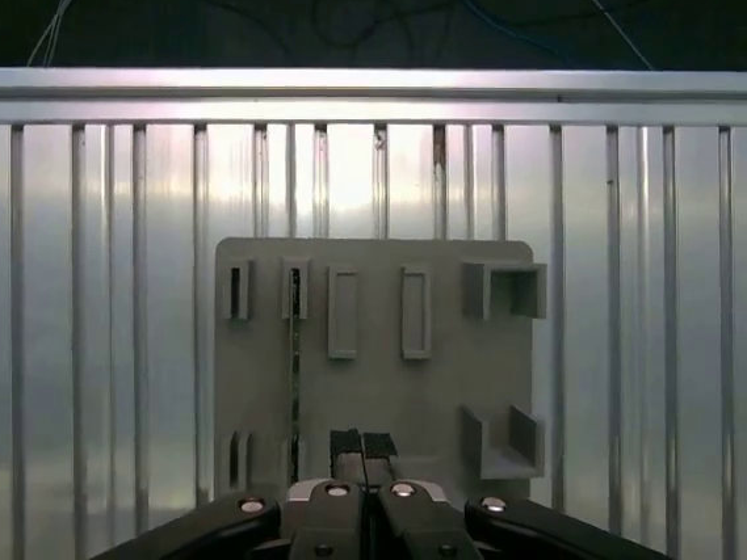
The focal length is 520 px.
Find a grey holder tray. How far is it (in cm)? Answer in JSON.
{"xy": [412, 331], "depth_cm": 32.9}
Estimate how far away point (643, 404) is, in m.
0.35
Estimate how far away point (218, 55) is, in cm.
114.4
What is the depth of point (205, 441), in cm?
34.1
